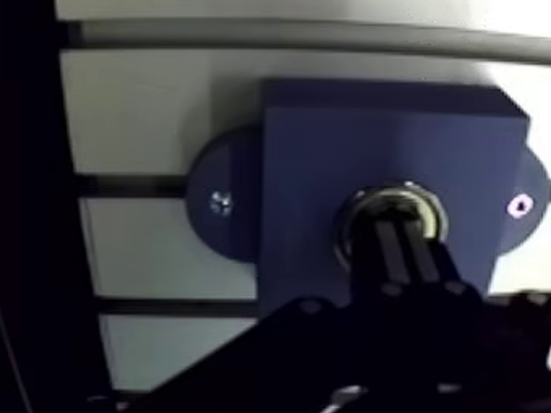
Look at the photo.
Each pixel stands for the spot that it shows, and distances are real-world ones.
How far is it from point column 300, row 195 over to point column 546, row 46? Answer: 0.096 m
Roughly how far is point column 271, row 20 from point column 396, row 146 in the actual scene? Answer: 0.050 m
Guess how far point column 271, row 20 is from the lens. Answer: 0.172 m
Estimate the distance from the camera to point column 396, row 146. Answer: 0.167 m
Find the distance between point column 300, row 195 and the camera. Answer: 0.172 m
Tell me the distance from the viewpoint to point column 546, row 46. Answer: 0.185 m
